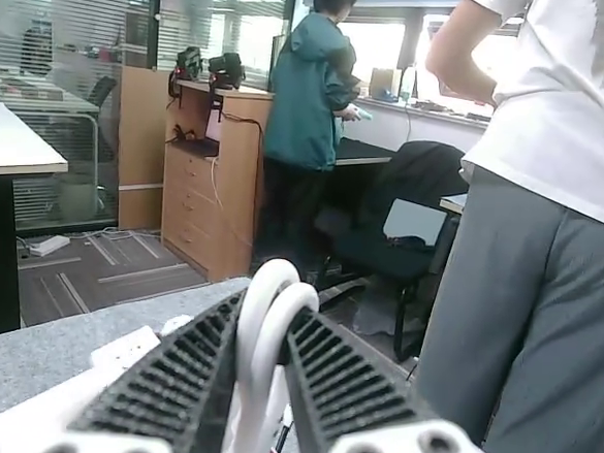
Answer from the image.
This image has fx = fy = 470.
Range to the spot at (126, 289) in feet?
6.4

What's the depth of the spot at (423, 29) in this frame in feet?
7.7

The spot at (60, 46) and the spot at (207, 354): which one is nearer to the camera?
spot at (207, 354)

